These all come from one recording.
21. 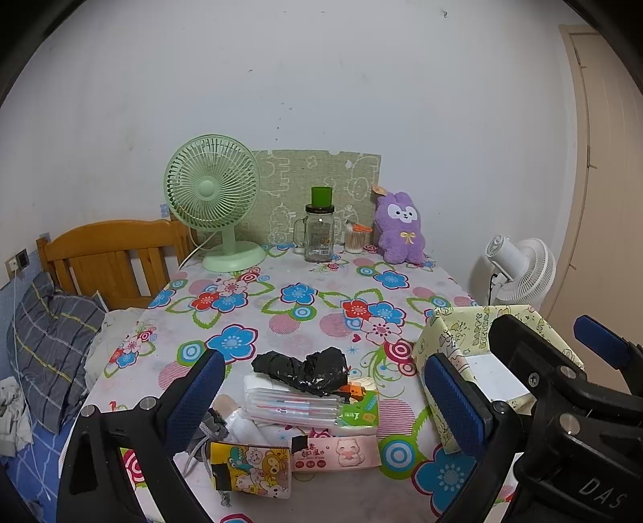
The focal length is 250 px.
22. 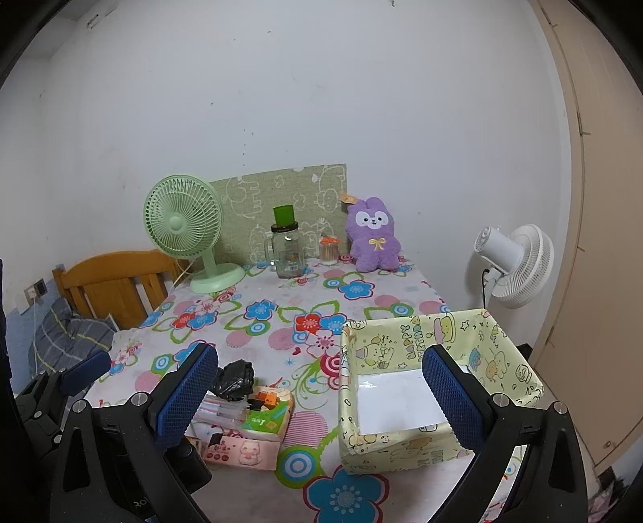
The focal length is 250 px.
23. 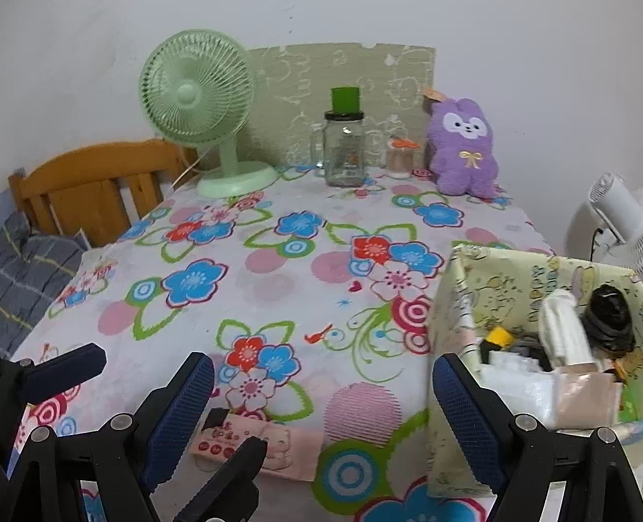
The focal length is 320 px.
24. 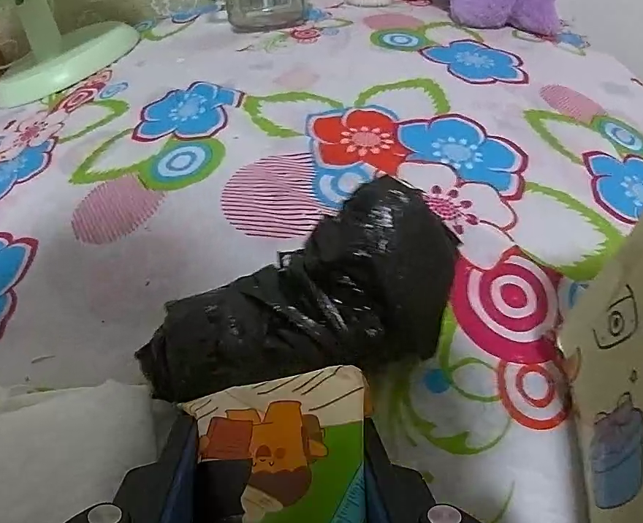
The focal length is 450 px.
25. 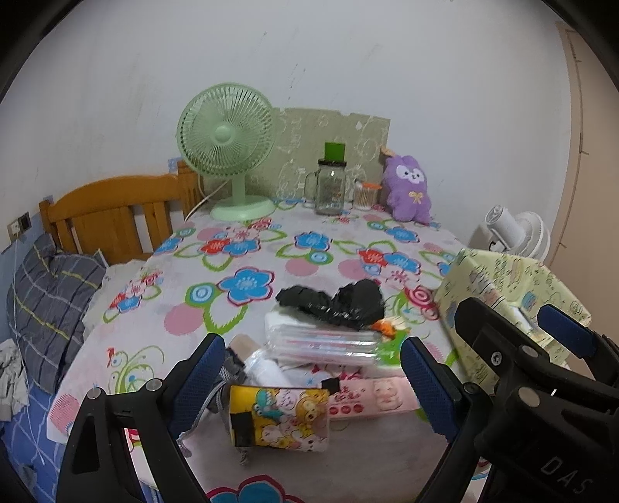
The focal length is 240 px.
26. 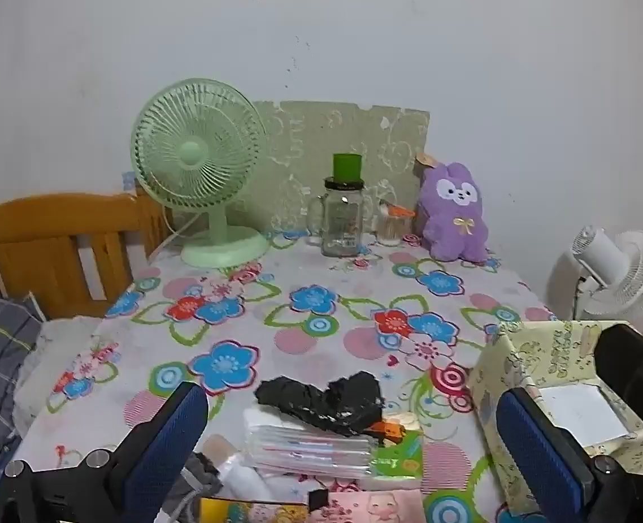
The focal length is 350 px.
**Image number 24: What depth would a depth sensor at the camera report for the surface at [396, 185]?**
The estimated depth of the surface at [396, 185] from the camera is 13.8 cm.

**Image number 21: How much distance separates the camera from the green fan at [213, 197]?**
The depth of the green fan at [213, 197] is 44.5 cm.

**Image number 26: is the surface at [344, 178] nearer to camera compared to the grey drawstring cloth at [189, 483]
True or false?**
False

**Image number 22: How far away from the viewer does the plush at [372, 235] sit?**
The depth at the plush at [372, 235] is 63.2 cm.

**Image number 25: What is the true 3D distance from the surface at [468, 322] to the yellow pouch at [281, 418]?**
The 3D distance between the surface at [468, 322] and the yellow pouch at [281, 418] comes to 13.9 cm.

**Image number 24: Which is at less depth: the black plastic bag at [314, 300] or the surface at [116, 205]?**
Between the black plastic bag at [314, 300] and the surface at [116, 205], the lens is nearest to the black plastic bag at [314, 300].

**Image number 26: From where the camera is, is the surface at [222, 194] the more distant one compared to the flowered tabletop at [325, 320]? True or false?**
True

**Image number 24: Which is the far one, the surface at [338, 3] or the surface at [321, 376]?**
Out of the surface at [338, 3] and the surface at [321, 376], the one further from the camera is the surface at [338, 3].

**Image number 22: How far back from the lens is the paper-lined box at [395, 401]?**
The distance between the camera and the paper-lined box at [395, 401] comes out to 27.1 cm.

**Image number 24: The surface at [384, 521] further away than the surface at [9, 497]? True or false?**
False

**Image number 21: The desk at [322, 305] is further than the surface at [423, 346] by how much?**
The desk at [322, 305] sits deeper in the scene than the surface at [423, 346], by 16.3 cm.

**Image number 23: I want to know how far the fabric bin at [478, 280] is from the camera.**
The fabric bin at [478, 280] has a depth from the camera of 22.1 cm.

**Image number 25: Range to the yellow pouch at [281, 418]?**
The yellow pouch at [281, 418] sits 14.9 cm from the camera.

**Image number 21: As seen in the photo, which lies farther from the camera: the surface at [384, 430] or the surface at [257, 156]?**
Of the surface at [384, 430] and the surface at [257, 156], the one sitting further away is the surface at [257, 156].

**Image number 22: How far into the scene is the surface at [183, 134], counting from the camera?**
Looking through the camera, the surface at [183, 134] is about 60.6 cm away.

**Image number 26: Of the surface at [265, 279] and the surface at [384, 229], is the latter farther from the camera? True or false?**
True

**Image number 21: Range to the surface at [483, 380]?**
In camera coordinates, the surface at [483, 380] has a depth of 28.0 cm.

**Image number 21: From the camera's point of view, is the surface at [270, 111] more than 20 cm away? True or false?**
True

